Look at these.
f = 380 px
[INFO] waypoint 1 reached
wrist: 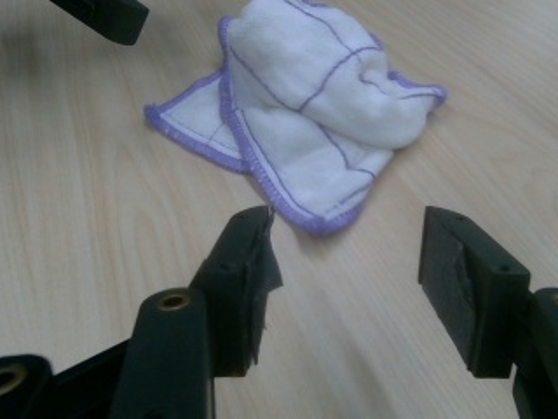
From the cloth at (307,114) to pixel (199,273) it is 0.128 m.
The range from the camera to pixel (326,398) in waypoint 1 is 0.134 m.
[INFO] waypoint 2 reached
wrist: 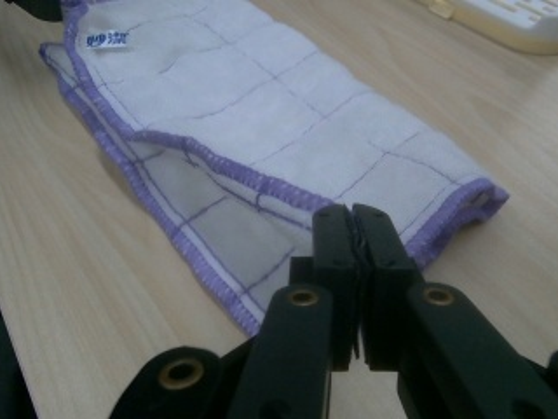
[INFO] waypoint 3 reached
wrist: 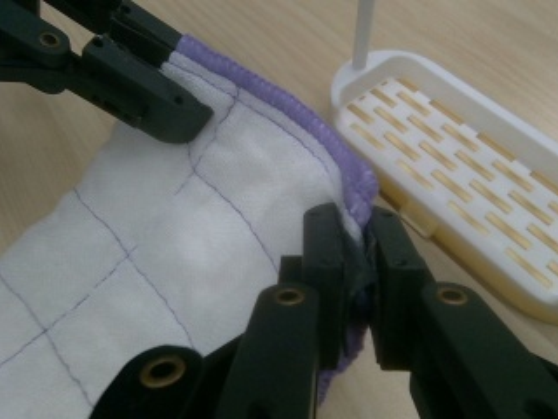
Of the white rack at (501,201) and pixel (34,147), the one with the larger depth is pixel (34,147).
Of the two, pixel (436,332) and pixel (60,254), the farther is pixel (60,254).
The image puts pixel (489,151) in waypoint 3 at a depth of 0.181 m.
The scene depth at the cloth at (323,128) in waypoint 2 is 0.198 m.
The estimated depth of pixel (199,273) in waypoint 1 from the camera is 0.075 m.
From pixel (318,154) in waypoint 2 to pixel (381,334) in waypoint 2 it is 0.122 m.
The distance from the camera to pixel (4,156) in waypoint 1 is 0.208 m.
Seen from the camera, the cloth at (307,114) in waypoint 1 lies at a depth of 0.185 m.
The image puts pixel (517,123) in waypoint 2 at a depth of 0.201 m.
